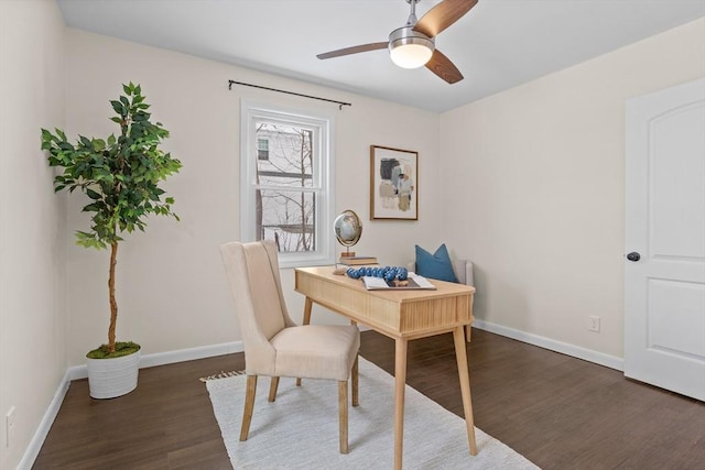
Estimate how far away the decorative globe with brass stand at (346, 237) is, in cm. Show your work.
Endpoints: (347, 209), (347, 260)
True size ≈ 32.0 cm
Size in the image = 260 − 209 = 51 px
Focal length ≈ 360 px
Depth = focal length × true size / size in the image = 360 × 32.0 / 51 = 225.9 cm
